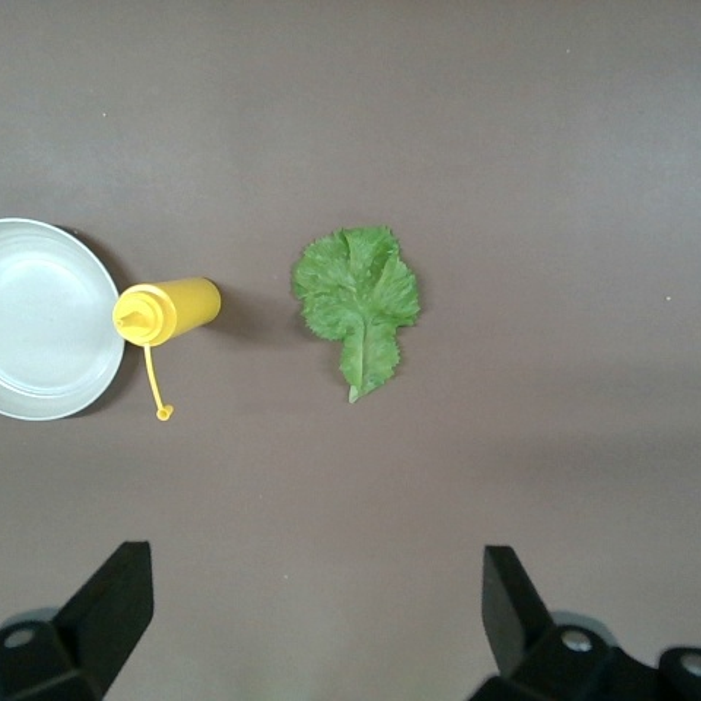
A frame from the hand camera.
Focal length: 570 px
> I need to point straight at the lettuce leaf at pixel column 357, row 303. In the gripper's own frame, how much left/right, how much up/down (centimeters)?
It's 1.2 cm right and 6.3 cm up in the gripper's frame.
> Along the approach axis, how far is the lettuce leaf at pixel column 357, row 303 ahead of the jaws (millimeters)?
386 mm or so.
